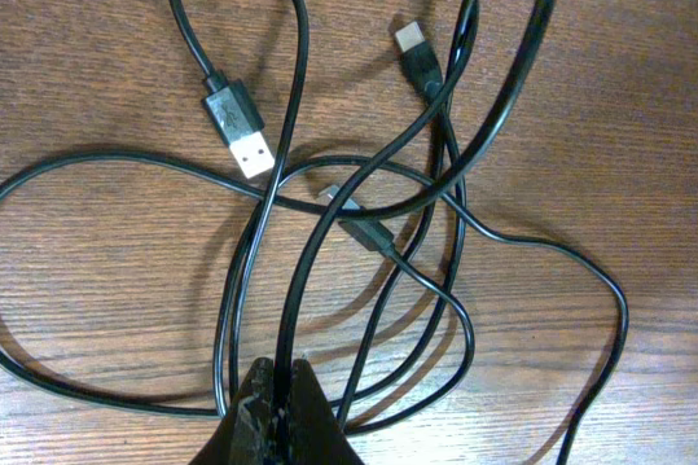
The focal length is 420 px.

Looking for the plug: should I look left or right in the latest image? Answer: left
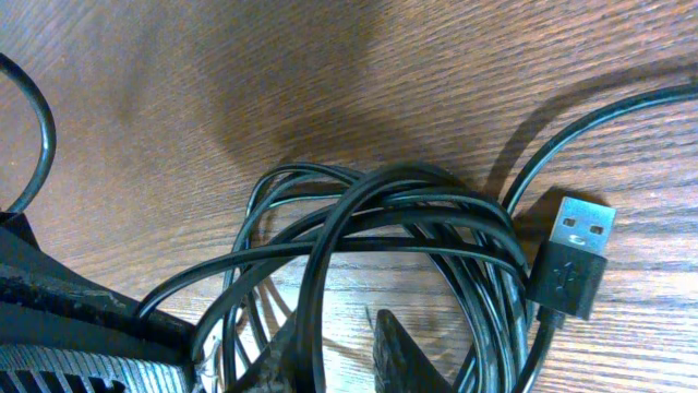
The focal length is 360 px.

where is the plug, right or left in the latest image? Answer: right
